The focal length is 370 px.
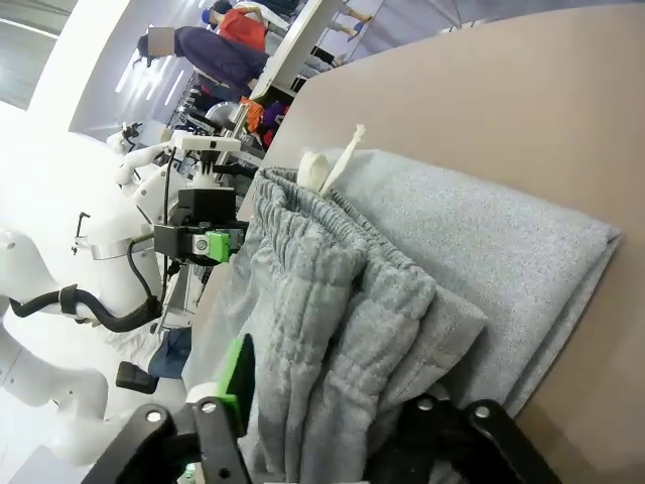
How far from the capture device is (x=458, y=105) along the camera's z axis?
21.6 cm

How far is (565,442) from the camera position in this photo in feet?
0.30

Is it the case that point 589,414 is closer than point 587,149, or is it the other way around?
point 589,414

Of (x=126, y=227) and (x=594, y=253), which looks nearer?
(x=594, y=253)

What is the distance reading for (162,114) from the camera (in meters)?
6.20

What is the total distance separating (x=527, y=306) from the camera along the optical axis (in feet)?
0.39

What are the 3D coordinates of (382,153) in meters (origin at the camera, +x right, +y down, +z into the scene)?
(0.046, -0.077, 0.274)

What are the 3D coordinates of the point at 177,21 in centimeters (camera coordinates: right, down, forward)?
(-238.8, -379.9, 483.5)

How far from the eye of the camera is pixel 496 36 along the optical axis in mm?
199

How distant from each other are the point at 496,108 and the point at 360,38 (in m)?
4.29

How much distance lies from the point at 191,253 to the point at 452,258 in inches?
9.89

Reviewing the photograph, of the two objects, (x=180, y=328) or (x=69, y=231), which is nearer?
(x=180, y=328)

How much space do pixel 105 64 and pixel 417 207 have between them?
463.5 centimetres

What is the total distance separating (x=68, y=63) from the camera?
2894 mm

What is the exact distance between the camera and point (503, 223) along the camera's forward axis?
147 mm

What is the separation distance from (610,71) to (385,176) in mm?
164

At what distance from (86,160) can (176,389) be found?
2.58 m

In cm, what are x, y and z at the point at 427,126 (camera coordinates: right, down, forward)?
(7.4, -8.9, 24.0)

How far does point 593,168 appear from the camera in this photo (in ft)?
0.39

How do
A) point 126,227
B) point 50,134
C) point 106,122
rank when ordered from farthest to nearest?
point 106,122, point 50,134, point 126,227

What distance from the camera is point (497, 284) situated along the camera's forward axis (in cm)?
13.7

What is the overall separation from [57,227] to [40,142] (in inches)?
38.57

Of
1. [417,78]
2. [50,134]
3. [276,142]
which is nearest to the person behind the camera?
[417,78]
